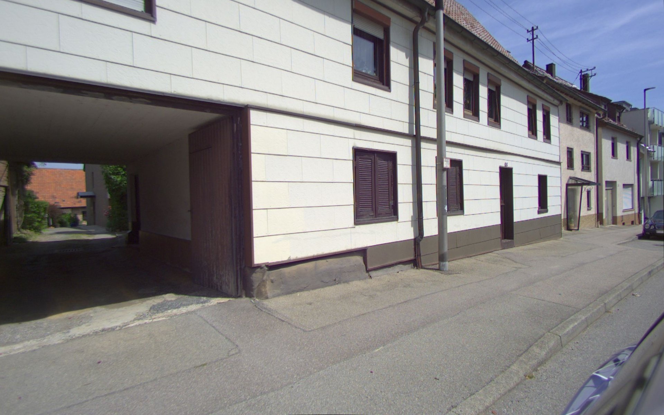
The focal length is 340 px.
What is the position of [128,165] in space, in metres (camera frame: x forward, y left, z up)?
(9.95, 5.78, 1.06)

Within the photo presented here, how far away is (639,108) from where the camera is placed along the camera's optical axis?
27810 millimetres

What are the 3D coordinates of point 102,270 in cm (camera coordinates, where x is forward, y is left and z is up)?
(656, 429, -124)

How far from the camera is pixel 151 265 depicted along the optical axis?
7.09m

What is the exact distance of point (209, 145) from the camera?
4.95 m

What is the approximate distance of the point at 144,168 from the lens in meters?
8.56

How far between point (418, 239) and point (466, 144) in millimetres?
2954

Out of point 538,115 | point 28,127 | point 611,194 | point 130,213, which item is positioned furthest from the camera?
point 611,194

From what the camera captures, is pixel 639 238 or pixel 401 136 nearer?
pixel 401 136

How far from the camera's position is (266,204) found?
179 inches

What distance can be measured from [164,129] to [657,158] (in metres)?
37.7

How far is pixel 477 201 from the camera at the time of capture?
858cm

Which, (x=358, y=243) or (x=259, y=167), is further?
(x=358, y=243)

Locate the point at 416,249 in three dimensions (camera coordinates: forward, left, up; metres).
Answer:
(6.80, -1.75, -0.87)

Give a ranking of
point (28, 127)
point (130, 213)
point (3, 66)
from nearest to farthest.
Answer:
1. point (3, 66)
2. point (28, 127)
3. point (130, 213)

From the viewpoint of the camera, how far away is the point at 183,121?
16.9ft

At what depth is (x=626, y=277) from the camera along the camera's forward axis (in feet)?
21.5

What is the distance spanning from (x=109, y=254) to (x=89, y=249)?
2.04 metres

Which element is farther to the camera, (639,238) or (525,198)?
(639,238)

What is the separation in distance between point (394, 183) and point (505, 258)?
12.7 ft

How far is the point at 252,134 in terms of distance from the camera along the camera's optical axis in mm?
4441

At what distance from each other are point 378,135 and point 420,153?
1118mm

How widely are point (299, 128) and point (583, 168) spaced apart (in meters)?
20.3
